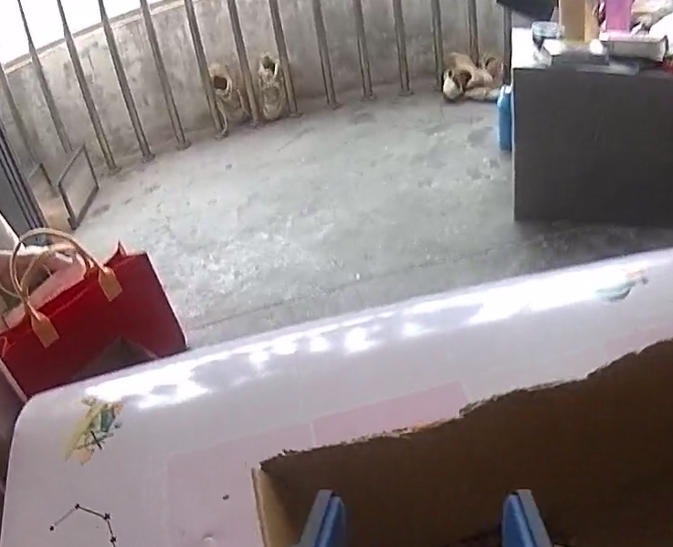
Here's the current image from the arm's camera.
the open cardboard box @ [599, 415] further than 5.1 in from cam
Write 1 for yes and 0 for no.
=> 1
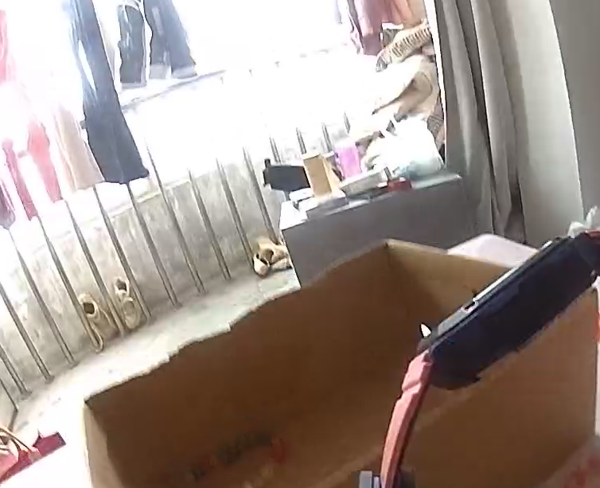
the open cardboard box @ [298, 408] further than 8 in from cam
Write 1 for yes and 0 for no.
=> 1
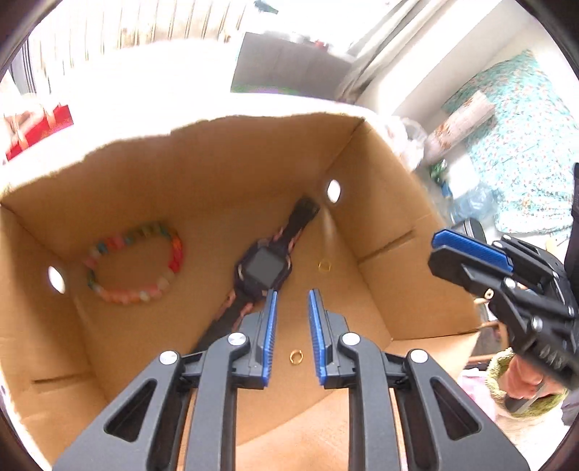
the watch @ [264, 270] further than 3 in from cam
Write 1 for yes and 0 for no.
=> 1
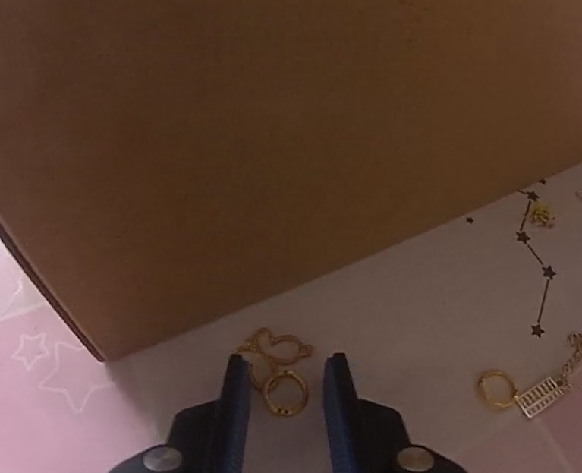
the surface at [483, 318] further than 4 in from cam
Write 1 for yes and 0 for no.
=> 1
